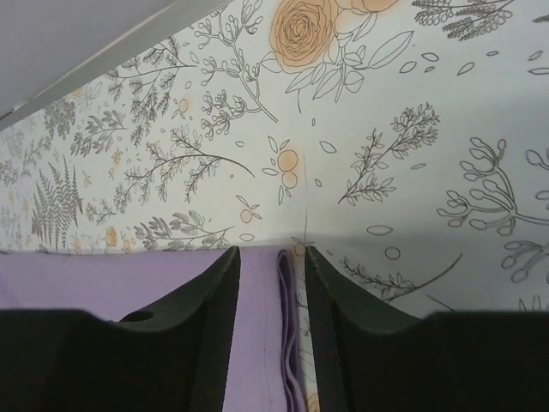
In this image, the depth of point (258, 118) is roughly 7.3 inches.
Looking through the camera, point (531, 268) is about 4.5 inches away.
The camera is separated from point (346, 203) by 6.2 inches.
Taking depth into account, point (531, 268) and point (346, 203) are 2.9 inches apart.
